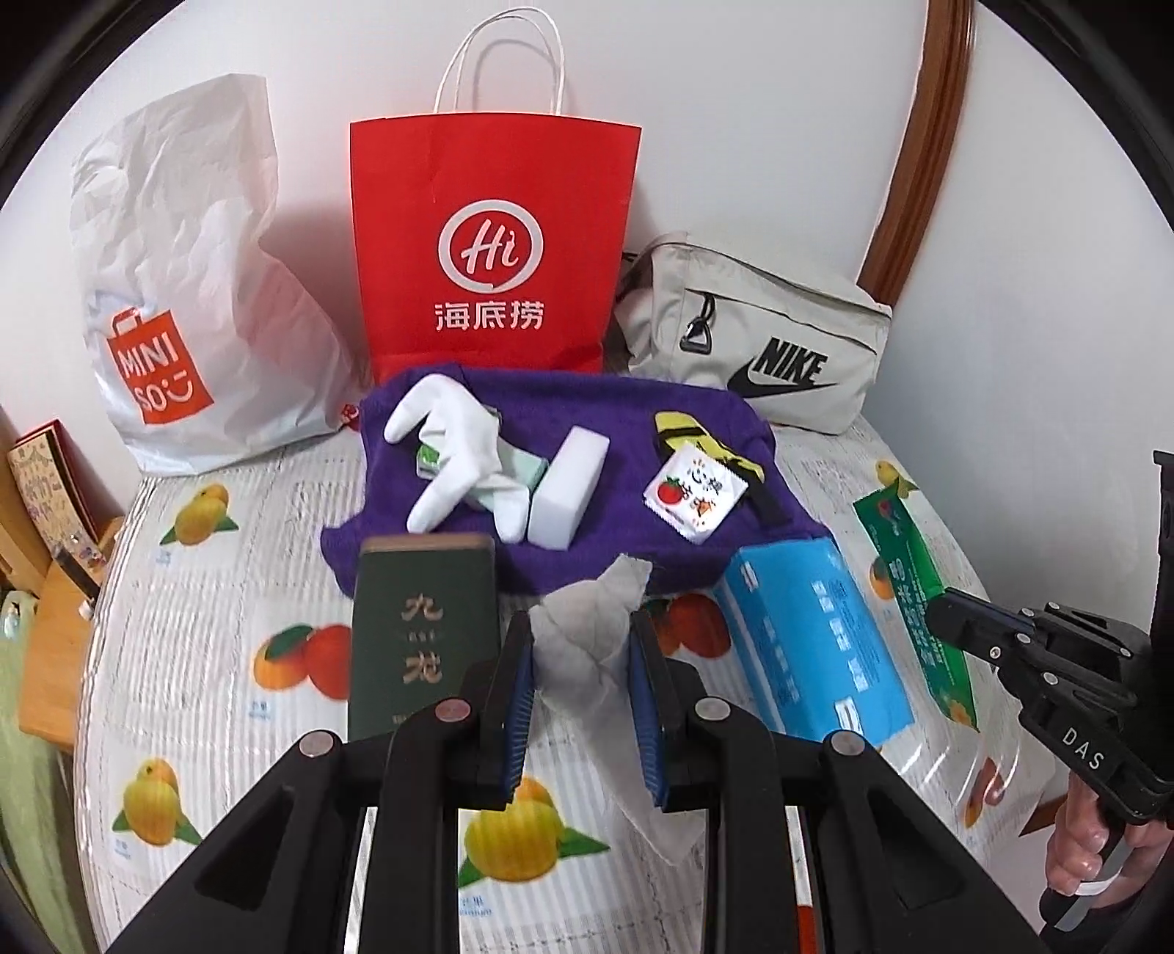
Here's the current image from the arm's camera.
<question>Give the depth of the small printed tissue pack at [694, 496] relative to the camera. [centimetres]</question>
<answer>About 34.5 cm</answer>
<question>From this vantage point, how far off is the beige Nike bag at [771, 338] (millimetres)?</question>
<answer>About 414 mm</answer>
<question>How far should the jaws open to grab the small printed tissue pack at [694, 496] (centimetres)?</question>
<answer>About 6.4 cm</answer>
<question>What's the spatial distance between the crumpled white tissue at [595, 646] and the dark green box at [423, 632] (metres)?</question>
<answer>About 0.119 m</answer>
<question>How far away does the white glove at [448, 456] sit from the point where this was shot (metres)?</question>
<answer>About 0.299 m</answer>
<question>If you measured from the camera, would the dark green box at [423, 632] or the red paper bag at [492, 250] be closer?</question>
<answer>The dark green box</answer>
